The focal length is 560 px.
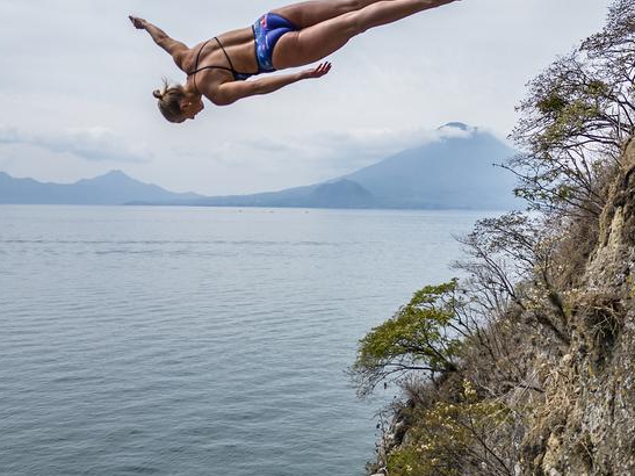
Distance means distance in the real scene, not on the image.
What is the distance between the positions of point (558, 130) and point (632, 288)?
43.2ft

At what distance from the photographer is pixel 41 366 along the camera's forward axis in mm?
34328

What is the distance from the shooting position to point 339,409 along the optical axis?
99.4 ft

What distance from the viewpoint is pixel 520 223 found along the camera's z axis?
27.1m

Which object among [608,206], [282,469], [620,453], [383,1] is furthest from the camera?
[282,469]

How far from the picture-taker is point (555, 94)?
805 inches

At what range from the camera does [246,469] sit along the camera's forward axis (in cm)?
2382

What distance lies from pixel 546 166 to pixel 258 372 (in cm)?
2177

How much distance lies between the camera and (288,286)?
67869 mm

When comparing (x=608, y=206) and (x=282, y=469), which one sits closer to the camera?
(x=608, y=206)

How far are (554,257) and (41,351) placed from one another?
3336cm

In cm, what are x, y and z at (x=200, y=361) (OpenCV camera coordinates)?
(-777, 818, 3702)

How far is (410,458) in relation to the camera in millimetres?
20645

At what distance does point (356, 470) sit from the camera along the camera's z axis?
2435cm

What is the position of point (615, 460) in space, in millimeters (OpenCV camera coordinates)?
(3384, 2521, 6383)

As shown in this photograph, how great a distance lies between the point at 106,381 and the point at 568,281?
2779cm

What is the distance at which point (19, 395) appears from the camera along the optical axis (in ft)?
97.7

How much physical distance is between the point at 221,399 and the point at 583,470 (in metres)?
26.2

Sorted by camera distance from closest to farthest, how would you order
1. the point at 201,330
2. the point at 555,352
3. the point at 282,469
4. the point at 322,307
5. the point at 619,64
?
the point at 555,352
the point at 619,64
the point at 282,469
the point at 201,330
the point at 322,307

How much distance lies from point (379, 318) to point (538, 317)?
130 ft

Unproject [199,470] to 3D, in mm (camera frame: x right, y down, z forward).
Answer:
(-4974, 9768, 23574)

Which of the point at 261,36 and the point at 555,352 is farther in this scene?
the point at 555,352
